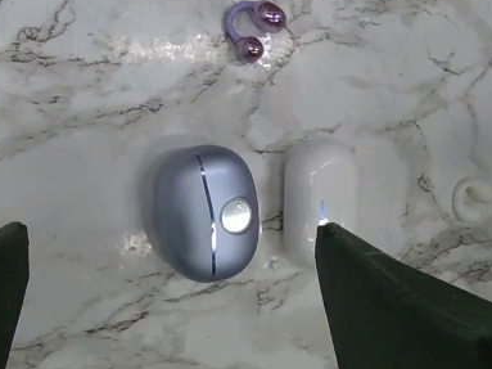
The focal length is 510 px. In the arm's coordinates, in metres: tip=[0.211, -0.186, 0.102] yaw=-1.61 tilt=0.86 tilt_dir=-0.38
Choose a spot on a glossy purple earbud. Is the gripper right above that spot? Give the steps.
Glossy purple earbud: at (269, 17)
Where the gripper would land: (108, 198)
Gap right in the picture: about 0.074 m
Gap up in the picture: about 0.085 m
Picture right, in the arm's axes = (cos(yaw), sin(yaw)) = (cos(-1.61), sin(-1.61)) = (-0.039, -0.999)
Picture up, in the arm's axes = (-sin(yaw), cos(yaw)) = (0.999, -0.039)
Move = gap right * picture right + gap up * picture up = 0.074 * (-0.039, -0.999) + 0.085 * (0.999, -0.039) = (0.082, -0.077) m
New position = tip + move = (0.211, -0.186) + (0.082, -0.077) = (0.293, -0.263) m
Length of the move = sqrt(0.082^2 + (-0.077)^2) = 0.112 m
Lined up (within 0.02 m)? 0.112 >= 0.02, so no
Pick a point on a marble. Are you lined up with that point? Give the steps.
Marble: at (0, 23)
Where the gripper would land: (108, 198)
Gap right in the picture: about -0.045 m
Gap up in the picture: about 0.075 m
Picture right, in the arm's axes = (cos(yaw), sin(yaw)) = (cos(-1.61), sin(-1.61)) = (-0.039, -0.999)
Picture up, in the arm's axes = (-sin(yaw), cos(yaw)) = (0.999, -0.039)
Move = gap right * picture right + gap up * picture up = -0.045 * (-0.039, -0.999) + 0.075 * (0.999, -0.039) = (0.077, 0.042) m
New position = tip + move = (0.211, -0.186) + (0.077, 0.042) = (0.288, -0.144) m
Length of the move = sqrt(0.077^2 + 0.042^2) = 0.088 m
Lined up (within 0.02 m)? 0.088 >= 0.02, so no
